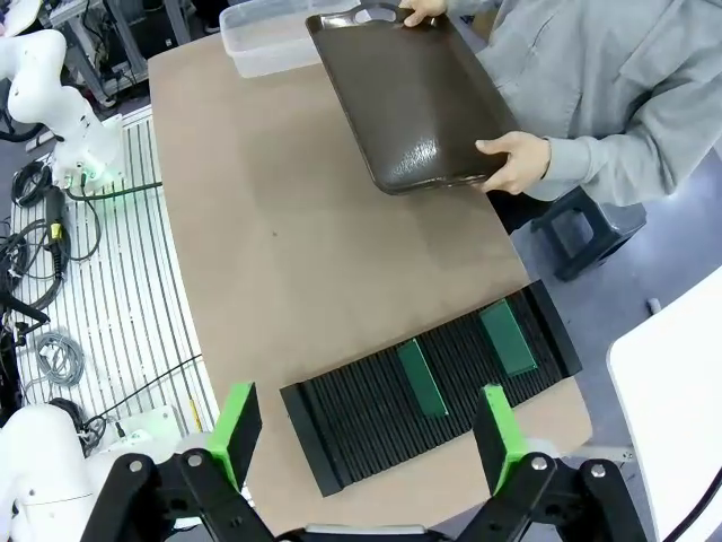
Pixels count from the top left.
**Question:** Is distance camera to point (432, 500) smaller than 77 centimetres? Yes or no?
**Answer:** Yes

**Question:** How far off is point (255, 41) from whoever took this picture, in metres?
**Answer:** Approx. 0.862 metres

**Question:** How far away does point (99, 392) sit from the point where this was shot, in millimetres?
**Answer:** Approx. 727 millimetres

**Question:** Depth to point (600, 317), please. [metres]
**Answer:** Approx. 1.620 metres

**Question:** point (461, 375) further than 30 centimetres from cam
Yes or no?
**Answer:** Yes

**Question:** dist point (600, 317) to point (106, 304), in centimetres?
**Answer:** Approx. 187.3 centimetres

